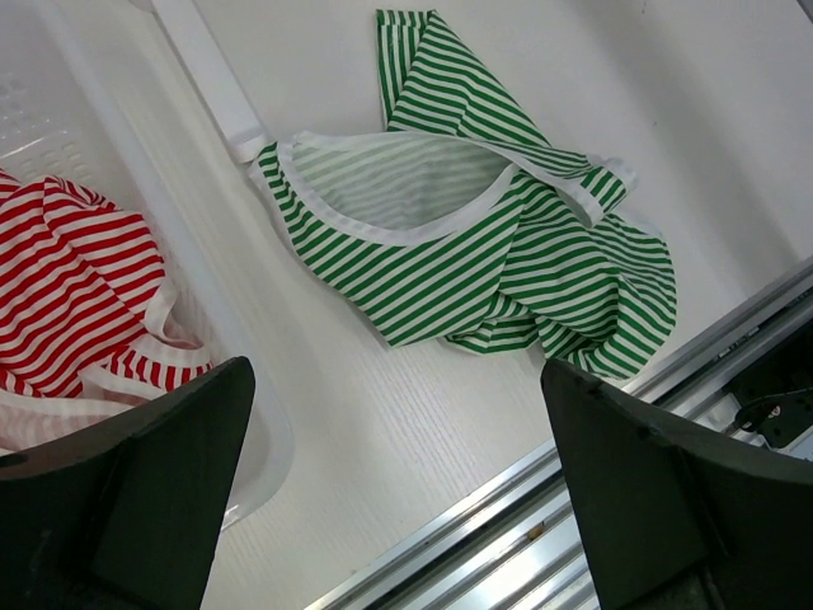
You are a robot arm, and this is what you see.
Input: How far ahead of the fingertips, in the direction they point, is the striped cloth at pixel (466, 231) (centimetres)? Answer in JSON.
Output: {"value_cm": 19.1}
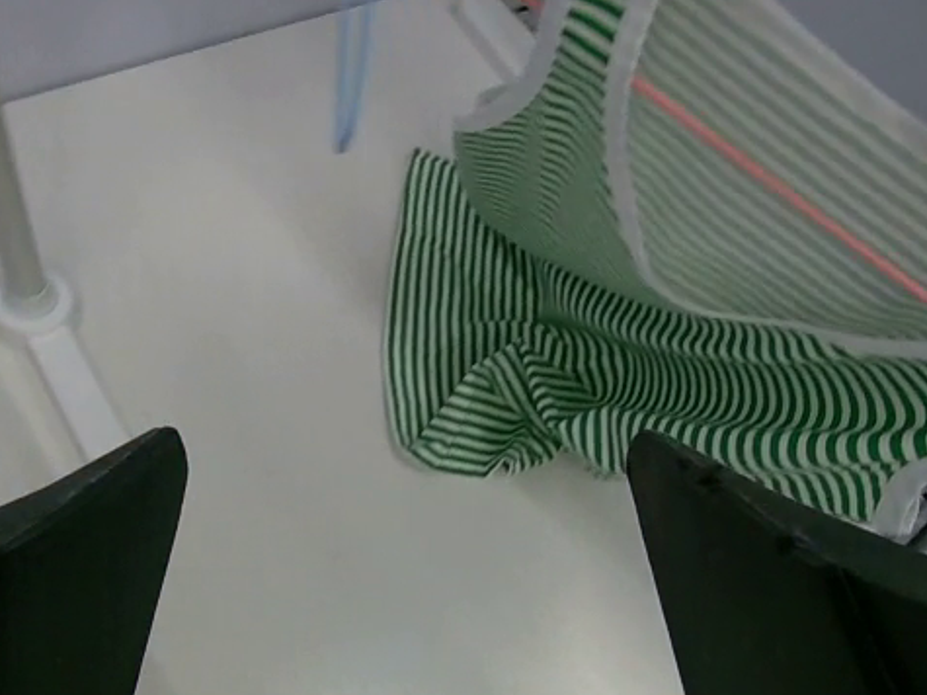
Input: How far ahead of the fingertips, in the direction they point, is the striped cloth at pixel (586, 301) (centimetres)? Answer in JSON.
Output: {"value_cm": 27.0}
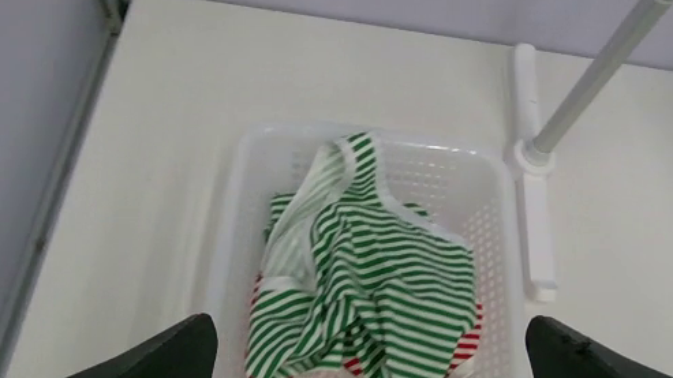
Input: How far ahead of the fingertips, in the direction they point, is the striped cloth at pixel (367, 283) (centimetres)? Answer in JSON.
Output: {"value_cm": 18.7}
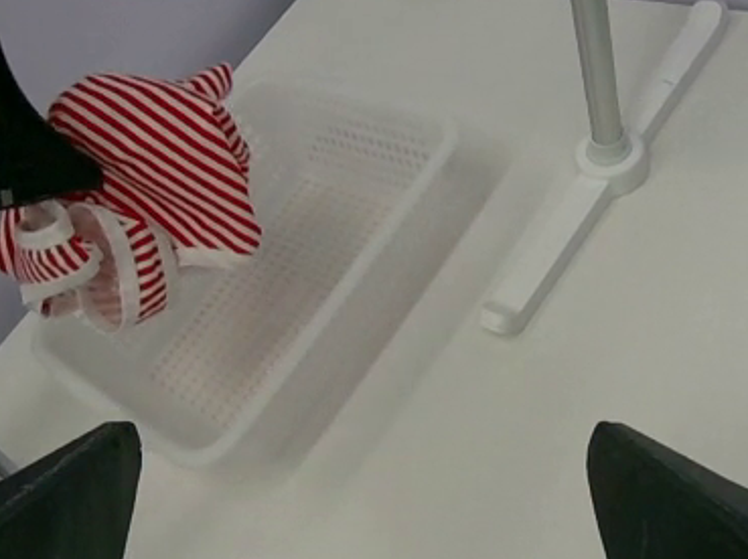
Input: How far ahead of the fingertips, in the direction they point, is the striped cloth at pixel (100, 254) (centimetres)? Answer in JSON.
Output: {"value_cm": 28.6}
